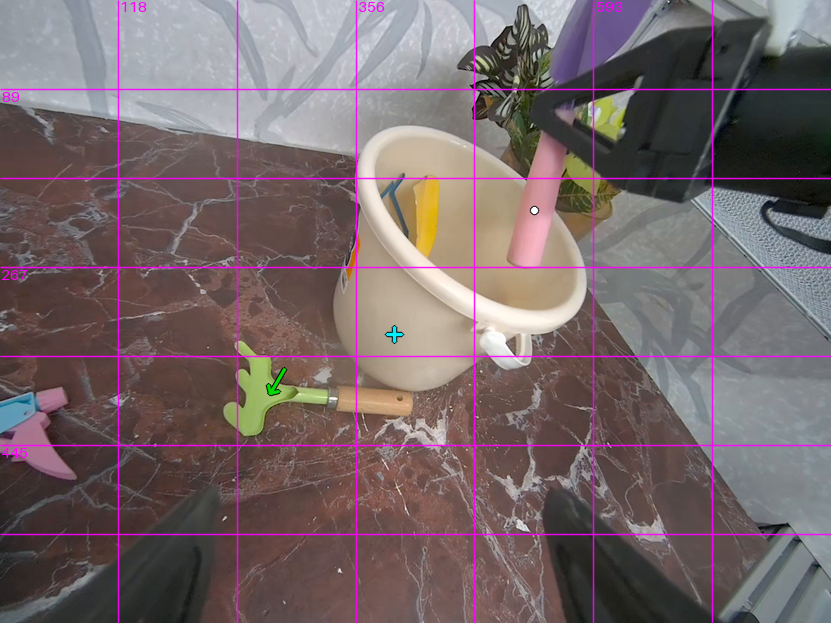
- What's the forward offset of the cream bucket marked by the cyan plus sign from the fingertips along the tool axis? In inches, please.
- Approx. 7.8 in.
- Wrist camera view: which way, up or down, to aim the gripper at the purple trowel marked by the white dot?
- The gripper should go up.
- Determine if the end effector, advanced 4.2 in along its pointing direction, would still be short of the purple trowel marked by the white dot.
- Yes
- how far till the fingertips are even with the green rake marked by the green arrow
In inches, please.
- The green rake marked by the green arrow: 7.5 in.
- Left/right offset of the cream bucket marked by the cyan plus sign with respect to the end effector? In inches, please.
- 0.6 in right to line up with the cream bucket marked by the cyan plus sign.
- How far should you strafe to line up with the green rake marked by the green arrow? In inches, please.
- Around 3.9 in left.
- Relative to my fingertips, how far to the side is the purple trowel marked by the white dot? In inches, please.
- Around 4.5 in right.
